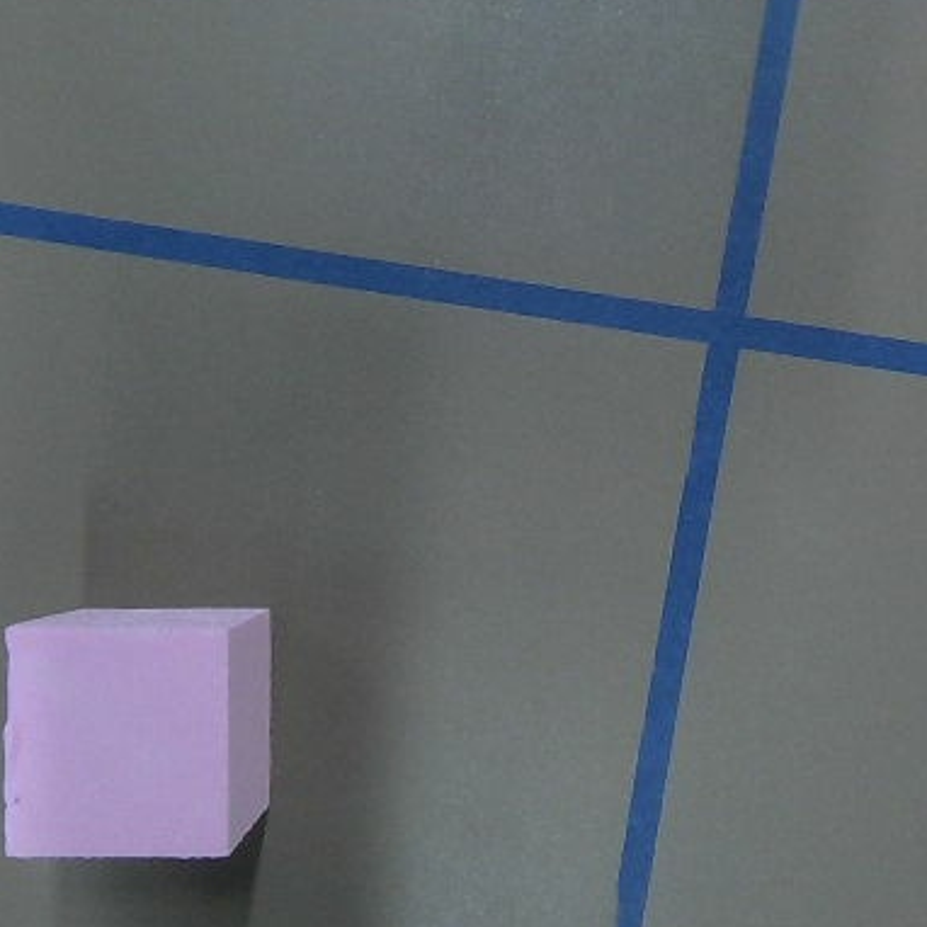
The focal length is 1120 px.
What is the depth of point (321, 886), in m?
0.365
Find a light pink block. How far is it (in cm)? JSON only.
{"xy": [137, 734], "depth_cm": 29.5}
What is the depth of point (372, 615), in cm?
36.0
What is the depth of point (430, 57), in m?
0.352
